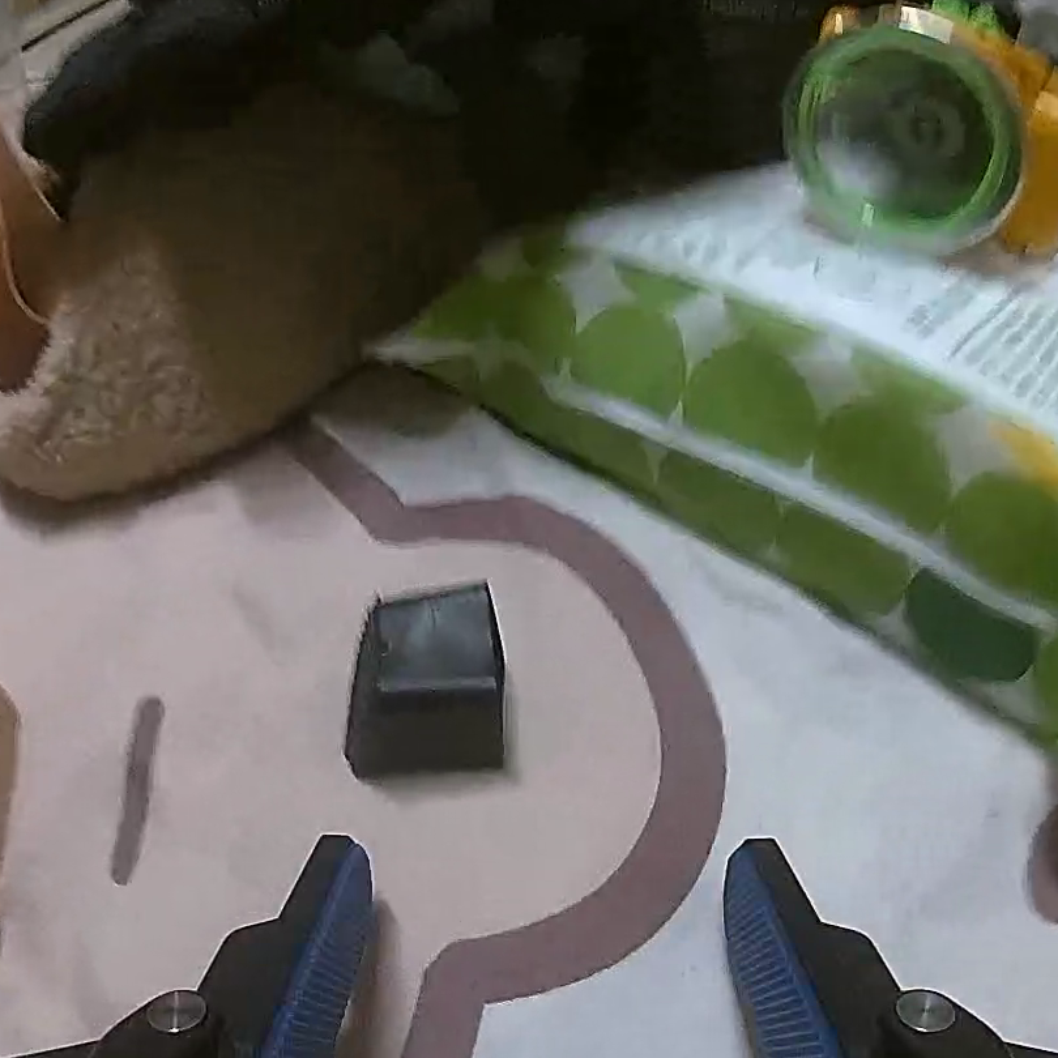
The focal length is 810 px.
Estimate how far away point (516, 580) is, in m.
0.167
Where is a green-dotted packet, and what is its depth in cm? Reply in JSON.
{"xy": [990, 468], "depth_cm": 11.7}
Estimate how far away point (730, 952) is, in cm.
12.3
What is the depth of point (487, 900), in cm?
13.2
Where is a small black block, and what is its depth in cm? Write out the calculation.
Position in the image: (431, 679)
Endpoints: (416, 595), (430, 771)
Size in pixels = sqrt((430 - 416)^2 + (771 - 595)^2) = 177 px
Real size ≈ 3.2 cm
Depth = focal length * real size / size in pixels = 810 * 3.2 / 177 = 14.6 cm
